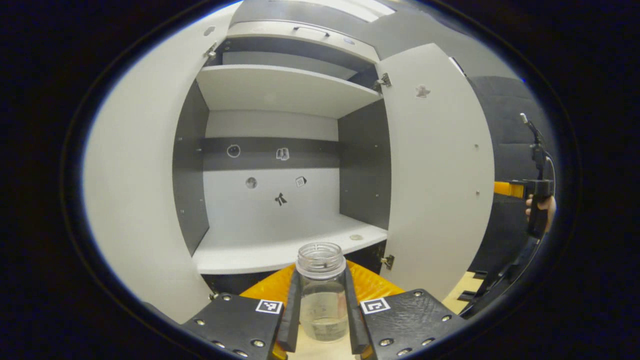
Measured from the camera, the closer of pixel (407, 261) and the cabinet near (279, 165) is pixel (407, 261).
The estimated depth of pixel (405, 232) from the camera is 13.9 inches.
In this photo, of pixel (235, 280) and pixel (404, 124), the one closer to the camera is pixel (404, 124).
